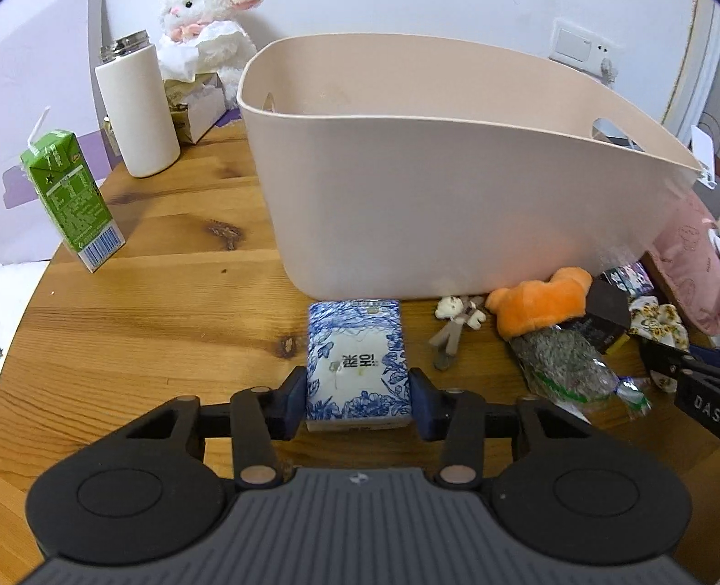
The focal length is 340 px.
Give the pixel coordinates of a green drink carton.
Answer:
(66, 197)

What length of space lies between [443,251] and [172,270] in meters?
0.183

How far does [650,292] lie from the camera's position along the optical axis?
0.188m

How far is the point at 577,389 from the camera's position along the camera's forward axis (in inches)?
5.43

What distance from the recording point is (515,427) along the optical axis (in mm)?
86

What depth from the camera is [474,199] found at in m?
0.130

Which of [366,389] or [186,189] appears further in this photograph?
[186,189]

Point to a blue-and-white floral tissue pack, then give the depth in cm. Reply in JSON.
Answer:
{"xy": [356, 356], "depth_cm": 14.7}

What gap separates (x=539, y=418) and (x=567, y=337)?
92 millimetres

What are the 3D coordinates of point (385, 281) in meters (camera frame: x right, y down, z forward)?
(0.013, -0.006, 0.175)

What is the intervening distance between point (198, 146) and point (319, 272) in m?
0.280

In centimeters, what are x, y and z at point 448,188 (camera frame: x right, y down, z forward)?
(3.4, -4.0, 12.5)

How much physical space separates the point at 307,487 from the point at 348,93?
0.968ft

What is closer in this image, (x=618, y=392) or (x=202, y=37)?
(x=618, y=392)

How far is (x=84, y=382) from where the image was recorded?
158 mm

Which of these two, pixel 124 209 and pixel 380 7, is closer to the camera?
pixel 124 209

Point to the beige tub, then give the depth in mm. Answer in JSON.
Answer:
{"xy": [449, 197], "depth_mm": 129}

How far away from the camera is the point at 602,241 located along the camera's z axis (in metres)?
0.167

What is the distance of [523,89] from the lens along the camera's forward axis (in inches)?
10.56

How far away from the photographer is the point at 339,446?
5.91 inches
